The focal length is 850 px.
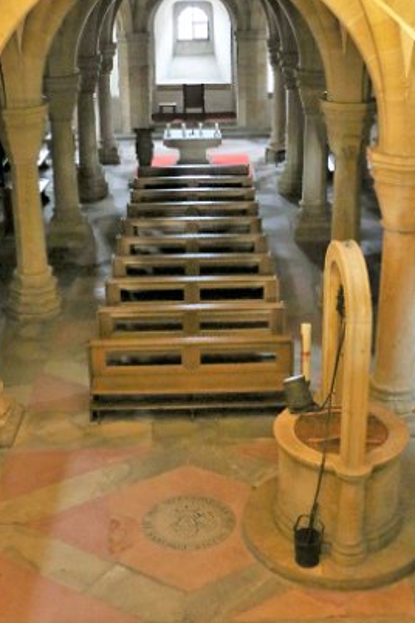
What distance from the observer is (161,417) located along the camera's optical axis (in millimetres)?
8211

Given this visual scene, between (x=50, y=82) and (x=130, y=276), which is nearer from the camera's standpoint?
(x=130, y=276)

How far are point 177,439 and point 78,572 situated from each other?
193cm

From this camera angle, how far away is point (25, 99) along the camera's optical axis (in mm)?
10104

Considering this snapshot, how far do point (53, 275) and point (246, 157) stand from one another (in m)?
8.49

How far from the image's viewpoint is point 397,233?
7.66m

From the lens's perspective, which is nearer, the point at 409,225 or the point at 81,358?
the point at 409,225

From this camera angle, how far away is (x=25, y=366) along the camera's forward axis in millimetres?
9480

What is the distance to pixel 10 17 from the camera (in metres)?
6.94

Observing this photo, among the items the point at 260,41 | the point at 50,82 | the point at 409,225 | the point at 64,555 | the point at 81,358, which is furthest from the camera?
the point at 260,41

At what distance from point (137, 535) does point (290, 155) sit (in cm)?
1108

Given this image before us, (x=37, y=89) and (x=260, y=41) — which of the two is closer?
(x=37, y=89)

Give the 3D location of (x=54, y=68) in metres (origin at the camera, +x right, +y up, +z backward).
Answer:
(-2.37, 3.76, -12.92)

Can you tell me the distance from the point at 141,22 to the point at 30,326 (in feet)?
43.8

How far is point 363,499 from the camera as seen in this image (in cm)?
599

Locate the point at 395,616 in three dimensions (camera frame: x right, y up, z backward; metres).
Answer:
(1.24, -1.99, -5.72)

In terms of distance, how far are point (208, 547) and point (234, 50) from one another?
65.7ft

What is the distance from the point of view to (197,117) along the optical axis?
20390mm

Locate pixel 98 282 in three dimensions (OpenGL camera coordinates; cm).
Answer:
(-155, 41, -1203)

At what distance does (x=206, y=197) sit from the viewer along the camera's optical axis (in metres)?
11.7

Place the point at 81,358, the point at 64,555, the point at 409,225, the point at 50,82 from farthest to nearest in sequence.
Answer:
1. the point at 50,82
2. the point at 81,358
3. the point at 409,225
4. the point at 64,555

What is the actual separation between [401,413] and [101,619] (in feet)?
11.6

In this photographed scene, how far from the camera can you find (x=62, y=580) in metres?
6.12
